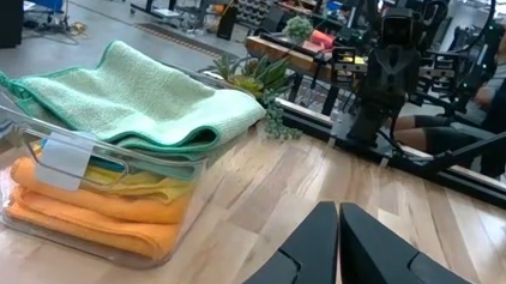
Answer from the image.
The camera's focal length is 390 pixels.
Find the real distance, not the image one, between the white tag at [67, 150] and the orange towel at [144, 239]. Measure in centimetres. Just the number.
9.0
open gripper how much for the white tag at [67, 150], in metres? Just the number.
0.034
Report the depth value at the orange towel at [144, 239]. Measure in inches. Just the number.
12.4
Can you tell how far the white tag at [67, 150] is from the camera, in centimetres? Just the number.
28.1
